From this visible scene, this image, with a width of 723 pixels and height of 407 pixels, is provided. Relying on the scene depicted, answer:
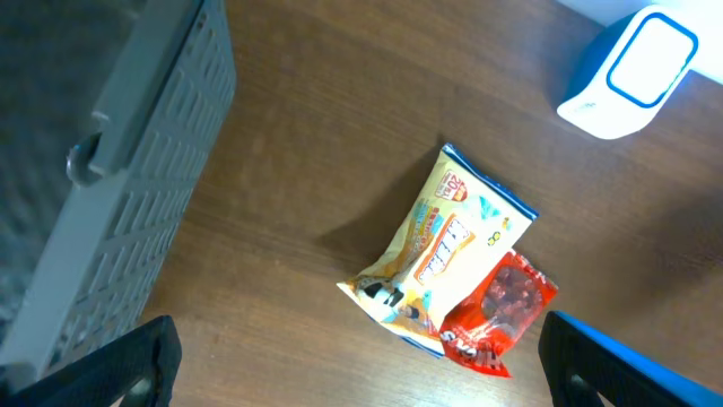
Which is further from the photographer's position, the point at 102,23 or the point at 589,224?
the point at 589,224

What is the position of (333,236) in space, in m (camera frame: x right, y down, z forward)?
(-0.035, 0.037, 0.430)

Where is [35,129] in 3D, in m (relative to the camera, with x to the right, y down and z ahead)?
(-0.321, -0.074, 0.355)

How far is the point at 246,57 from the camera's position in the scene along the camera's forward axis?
1.358 feet

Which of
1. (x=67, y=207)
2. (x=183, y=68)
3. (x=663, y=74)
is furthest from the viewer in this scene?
(x=663, y=74)

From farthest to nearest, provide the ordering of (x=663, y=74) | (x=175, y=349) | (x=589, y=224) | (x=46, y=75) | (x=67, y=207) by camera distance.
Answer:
(x=589, y=224)
(x=663, y=74)
(x=46, y=75)
(x=67, y=207)
(x=175, y=349)

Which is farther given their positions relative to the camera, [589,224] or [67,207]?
[589,224]

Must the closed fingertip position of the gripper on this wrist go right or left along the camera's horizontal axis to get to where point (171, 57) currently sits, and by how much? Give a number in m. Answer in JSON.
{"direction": "left", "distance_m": 0.075}

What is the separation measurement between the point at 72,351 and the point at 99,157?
0.482 feet

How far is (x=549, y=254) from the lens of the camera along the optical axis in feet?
1.546

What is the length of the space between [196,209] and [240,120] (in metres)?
0.111

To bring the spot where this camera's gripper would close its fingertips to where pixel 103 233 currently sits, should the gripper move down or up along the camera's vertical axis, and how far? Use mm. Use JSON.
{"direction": "up", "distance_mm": 21}

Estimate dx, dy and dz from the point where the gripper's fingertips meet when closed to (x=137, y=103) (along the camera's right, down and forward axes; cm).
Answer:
(-8.4, -7.2, 4.2)

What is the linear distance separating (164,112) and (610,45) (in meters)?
0.466

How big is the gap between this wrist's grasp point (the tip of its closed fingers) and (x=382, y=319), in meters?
0.301

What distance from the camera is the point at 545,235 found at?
1.542 ft

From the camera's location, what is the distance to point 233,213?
413mm

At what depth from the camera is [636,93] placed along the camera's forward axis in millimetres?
411

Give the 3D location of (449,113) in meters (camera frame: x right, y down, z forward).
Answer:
(0.105, -0.112, 0.449)

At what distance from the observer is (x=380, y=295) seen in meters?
0.377

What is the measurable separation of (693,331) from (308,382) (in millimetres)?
529

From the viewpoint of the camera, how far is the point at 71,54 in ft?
1.180

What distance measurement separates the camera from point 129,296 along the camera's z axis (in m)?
0.287

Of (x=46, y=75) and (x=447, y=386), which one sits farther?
(x=447, y=386)

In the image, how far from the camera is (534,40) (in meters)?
0.465

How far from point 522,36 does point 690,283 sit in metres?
0.412

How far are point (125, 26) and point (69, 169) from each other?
318 mm
